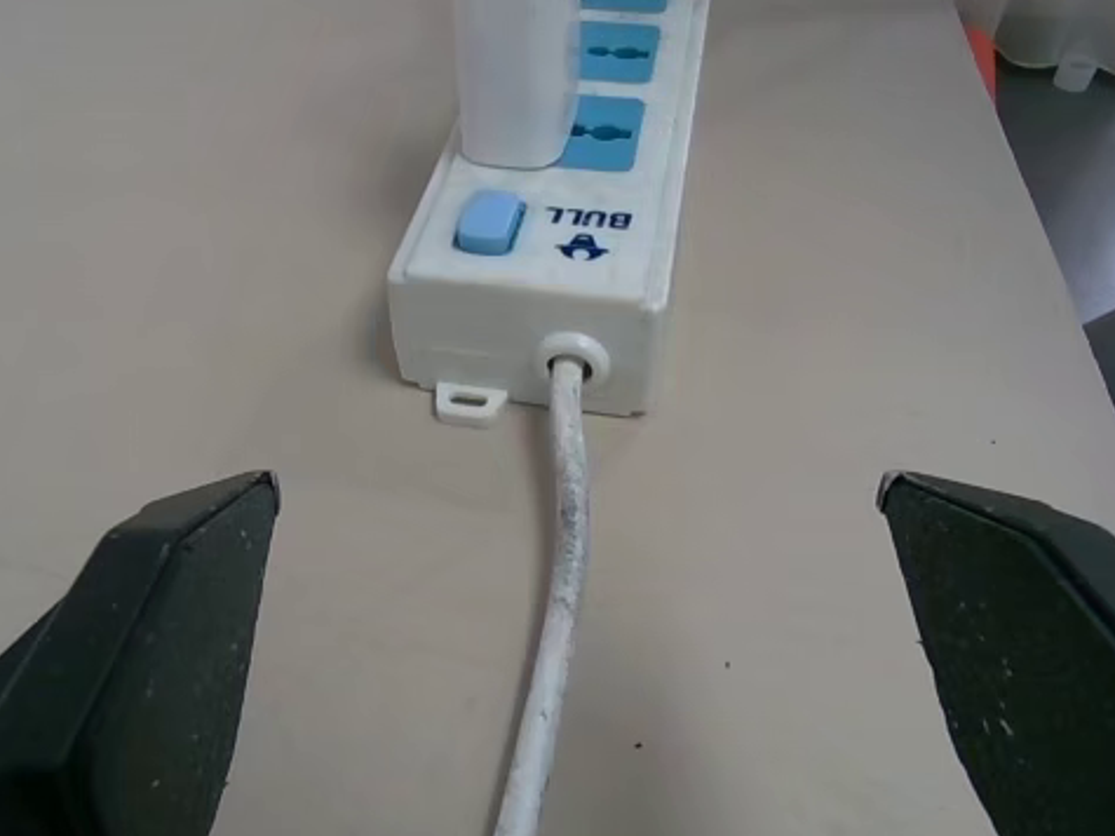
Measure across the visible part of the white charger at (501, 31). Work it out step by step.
Real span ~ 2.5 cm
Opposite edges: (457, 31), (576, 33)
Span in the image = sqrt((576 - 457)**2 + (33 - 31)**2) = 119 px
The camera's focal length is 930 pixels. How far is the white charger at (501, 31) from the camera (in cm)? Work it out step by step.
Distance from the camera = focal length * real span / span in the image = 930 * 2.5 / 119 = 19.5 cm
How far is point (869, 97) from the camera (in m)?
0.294
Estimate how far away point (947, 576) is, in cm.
8.9
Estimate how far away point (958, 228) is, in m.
0.250
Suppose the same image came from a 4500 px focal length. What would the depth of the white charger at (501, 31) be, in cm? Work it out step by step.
Distance from the camera = focal length * real span / span in the image = 4500 * 2.5 / 119 = 94.5 cm
